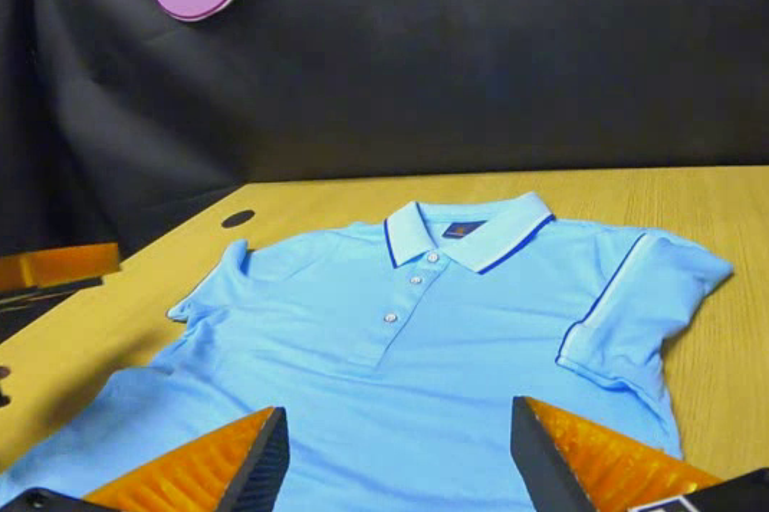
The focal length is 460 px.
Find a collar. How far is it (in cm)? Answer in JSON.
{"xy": [512, 217], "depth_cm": 44.4}
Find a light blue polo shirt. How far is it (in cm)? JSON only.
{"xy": [384, 325], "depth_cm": 34.7}
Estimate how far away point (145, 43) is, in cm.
63.0
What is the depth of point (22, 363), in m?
0.39
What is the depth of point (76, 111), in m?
0.74
